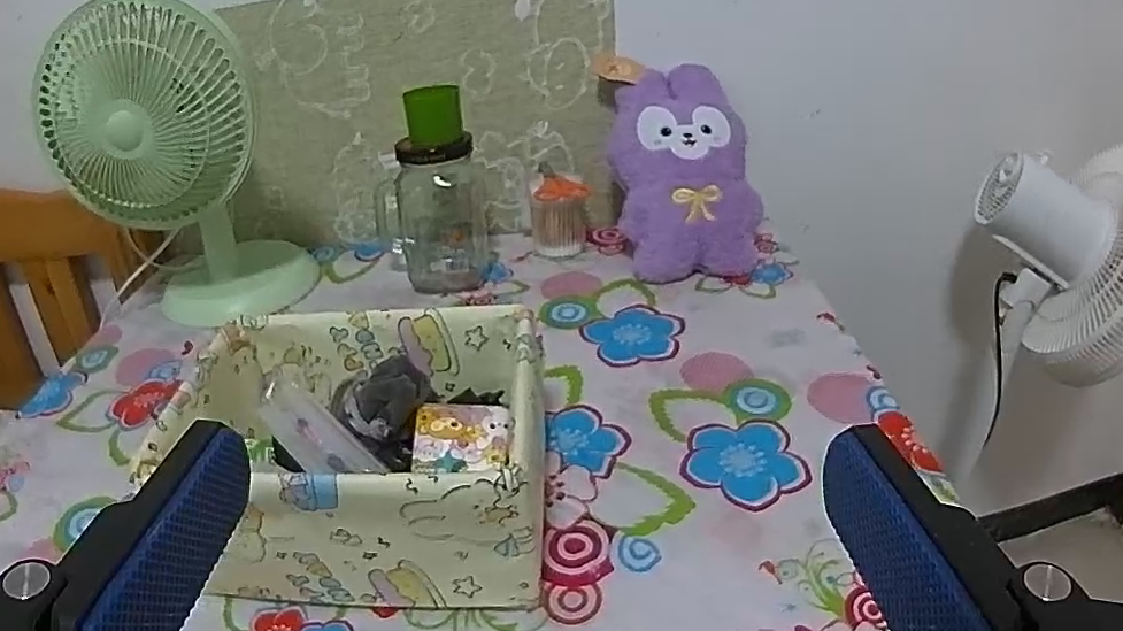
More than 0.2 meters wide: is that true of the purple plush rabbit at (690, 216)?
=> No
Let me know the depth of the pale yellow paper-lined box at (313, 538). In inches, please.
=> 11.8 inches from the camera.
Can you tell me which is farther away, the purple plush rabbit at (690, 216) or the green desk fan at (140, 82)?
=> The purple plush rabbit.
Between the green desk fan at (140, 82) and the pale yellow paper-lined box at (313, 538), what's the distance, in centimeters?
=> 39.6 centimeters
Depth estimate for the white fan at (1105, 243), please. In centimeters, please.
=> Depth: 58.3 centimeters.
